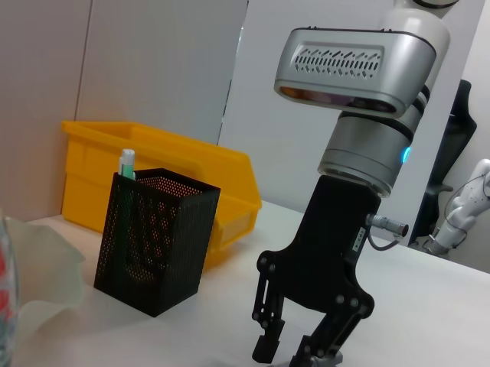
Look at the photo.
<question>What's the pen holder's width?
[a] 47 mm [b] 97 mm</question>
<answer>[b]</answer>
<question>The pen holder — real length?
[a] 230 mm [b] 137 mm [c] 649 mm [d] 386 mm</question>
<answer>[b]</answer>
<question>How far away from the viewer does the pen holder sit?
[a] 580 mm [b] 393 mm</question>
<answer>[b]</answer>
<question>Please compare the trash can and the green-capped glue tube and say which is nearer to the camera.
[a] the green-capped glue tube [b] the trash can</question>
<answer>[a]</answer>
